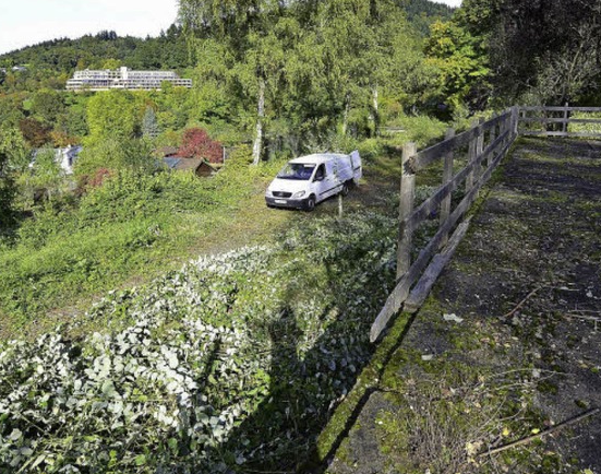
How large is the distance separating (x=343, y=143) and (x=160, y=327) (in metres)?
19.5

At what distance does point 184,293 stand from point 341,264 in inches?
115

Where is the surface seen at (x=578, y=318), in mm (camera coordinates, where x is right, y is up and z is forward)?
(2186, -643, 3612)

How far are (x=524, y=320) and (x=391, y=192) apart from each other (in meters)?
14.1

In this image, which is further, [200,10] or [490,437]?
[200,10]

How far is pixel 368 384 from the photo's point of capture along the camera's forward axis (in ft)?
9.31

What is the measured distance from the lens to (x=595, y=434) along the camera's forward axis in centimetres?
240

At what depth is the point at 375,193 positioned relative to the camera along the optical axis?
1748 centimetres

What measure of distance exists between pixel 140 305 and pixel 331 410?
182 inches

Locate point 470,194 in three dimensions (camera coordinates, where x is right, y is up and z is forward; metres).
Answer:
(2.65, 0.65, 7.15)

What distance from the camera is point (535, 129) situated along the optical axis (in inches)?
800

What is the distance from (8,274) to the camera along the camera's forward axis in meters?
10.5

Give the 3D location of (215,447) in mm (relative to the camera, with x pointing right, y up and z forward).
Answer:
(-691, -1704, 3563)

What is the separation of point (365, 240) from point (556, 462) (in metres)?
7.42

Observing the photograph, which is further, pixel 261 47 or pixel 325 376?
pixel 261 47

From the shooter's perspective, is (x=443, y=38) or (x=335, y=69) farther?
(x=443, y=38)

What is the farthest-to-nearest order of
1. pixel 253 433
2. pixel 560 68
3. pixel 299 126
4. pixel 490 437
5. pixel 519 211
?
pixel 299 126
pixel 560 68
pixel 519 211
pixel 253 433
pixel 490 437

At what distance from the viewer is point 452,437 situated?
238 cm

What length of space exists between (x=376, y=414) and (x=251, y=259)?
6.79 m

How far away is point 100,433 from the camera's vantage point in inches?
160

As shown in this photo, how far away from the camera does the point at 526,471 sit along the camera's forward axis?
219 centimetres

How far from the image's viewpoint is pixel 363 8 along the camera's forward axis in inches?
940

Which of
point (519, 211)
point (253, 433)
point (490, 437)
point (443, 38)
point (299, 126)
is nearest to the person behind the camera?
point (490, 437)
